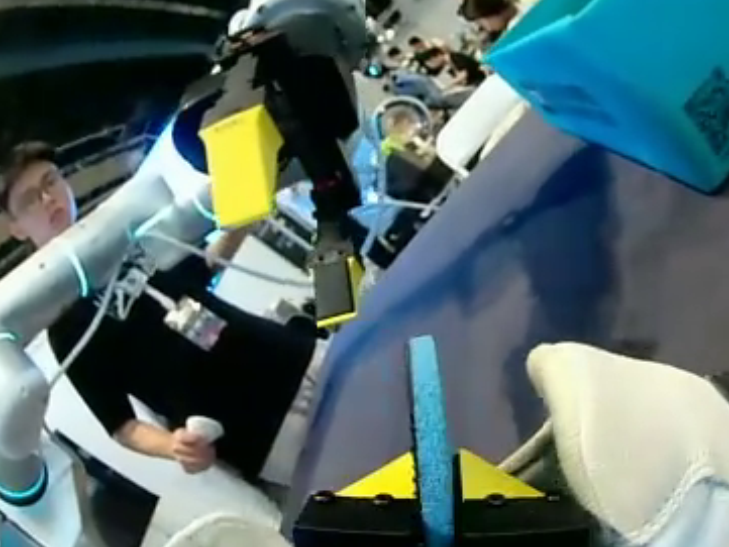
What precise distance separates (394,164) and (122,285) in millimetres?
1986

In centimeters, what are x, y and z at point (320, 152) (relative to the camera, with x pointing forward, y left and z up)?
(24.9, 2.8, 7.3)

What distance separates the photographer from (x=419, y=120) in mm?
3153

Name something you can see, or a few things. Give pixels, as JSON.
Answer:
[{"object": "thin blue insole", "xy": [427, 396]}]

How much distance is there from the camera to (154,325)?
0.878 meters

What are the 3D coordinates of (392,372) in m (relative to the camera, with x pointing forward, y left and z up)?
(0.521, -0.034, -0.123)

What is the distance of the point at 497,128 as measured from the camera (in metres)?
1.467

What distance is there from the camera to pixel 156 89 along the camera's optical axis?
225.55 inches

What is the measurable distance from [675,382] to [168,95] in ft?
24.295

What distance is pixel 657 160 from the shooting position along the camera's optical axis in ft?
0.804

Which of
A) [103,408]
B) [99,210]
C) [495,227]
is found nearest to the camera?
[495,227]

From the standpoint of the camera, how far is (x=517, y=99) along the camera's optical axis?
56.17 inches

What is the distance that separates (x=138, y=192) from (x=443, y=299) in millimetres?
538

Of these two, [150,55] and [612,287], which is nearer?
[612,287]

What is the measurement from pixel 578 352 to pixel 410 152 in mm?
2740

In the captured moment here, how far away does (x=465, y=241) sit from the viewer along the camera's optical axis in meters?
0.572

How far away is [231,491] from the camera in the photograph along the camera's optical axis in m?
2.806

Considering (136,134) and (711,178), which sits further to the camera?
(136,134)
